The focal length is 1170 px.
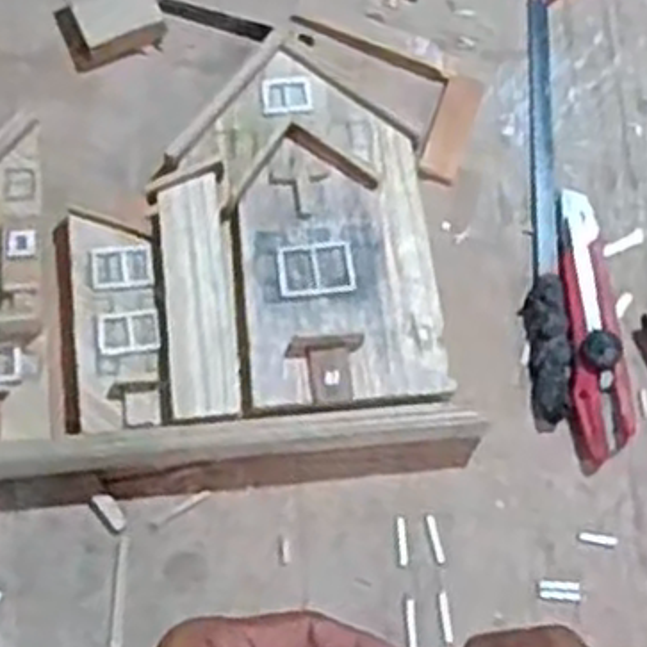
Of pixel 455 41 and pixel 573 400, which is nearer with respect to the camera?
pixel 573 400

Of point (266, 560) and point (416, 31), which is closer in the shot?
point (266, 560)

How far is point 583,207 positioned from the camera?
0.72 metres

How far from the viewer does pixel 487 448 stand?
2.222ft

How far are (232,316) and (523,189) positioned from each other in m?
0.20

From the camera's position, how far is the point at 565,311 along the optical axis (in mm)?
693

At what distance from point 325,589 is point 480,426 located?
12.3cm

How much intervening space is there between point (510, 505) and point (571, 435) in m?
0.06

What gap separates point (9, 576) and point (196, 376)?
145 millimetres

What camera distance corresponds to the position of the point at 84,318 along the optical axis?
665mm

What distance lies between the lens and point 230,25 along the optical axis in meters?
0.75

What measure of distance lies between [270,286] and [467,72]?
0.684ft

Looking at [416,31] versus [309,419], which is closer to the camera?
[309,419]

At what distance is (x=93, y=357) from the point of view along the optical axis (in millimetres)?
658

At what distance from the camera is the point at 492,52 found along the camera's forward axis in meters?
0.76

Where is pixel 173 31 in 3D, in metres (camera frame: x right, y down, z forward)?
(-0.097, -0.188, 0.745)

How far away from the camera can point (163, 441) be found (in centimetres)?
64.6

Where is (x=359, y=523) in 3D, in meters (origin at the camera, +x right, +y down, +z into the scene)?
(0.020, 0.110, 0.658)

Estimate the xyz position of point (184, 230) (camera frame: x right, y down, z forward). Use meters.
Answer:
(-0.080, -0.054, 0.674)

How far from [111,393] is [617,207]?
331mm

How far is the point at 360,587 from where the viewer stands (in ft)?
2.12
